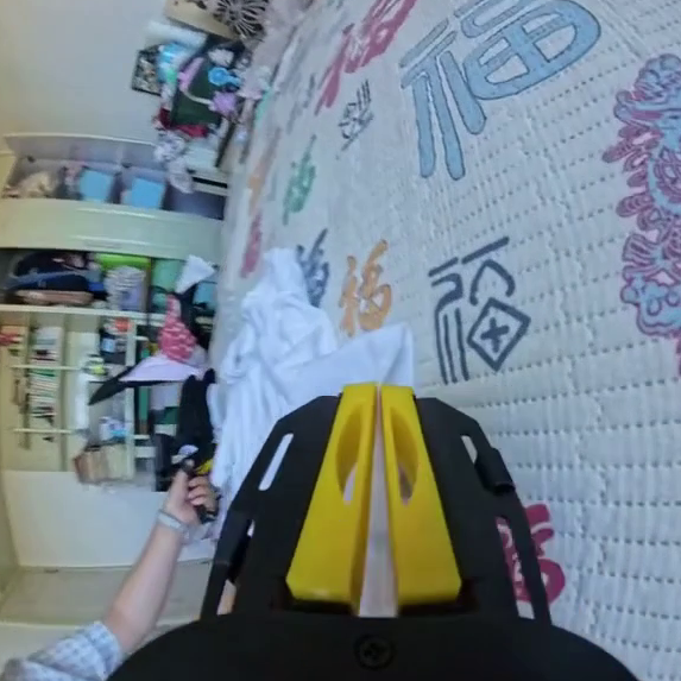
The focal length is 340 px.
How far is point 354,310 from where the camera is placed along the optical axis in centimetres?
23.2

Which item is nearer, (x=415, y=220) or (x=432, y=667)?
(x=432, y=667)

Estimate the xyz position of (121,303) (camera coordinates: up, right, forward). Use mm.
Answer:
(305, -1541, 2115)

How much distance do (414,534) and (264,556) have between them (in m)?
0.033

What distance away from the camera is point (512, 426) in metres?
0.116

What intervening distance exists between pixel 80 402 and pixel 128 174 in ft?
5.973

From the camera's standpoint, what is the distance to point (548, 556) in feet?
0.296

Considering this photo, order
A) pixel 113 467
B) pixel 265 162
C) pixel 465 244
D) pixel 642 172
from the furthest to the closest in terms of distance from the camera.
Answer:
pixel 113 467 → pixel 265 162 → pixel 465 244 → pixel 642 172

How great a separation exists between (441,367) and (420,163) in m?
0.125

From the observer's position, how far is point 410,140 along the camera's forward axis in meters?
0.198

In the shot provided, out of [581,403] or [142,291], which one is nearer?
[581,403]

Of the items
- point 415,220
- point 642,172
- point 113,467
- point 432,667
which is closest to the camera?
point 432,667

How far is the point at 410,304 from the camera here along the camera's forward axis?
0.181m

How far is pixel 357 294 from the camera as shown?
231mm

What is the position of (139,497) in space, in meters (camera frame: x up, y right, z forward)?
(-1.230, -1.728, 2.337)

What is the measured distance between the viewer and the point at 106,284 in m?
2.118

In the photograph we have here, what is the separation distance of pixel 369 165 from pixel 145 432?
2446 millimetres

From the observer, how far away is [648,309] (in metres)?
0.077

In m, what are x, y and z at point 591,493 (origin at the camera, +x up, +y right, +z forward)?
(-0.049, 0.084, 0.083)

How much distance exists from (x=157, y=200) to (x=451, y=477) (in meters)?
3.001

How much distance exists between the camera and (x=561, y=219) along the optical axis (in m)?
0.108

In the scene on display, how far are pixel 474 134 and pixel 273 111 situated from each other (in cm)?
71.2

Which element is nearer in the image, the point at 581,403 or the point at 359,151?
the point at 581,403
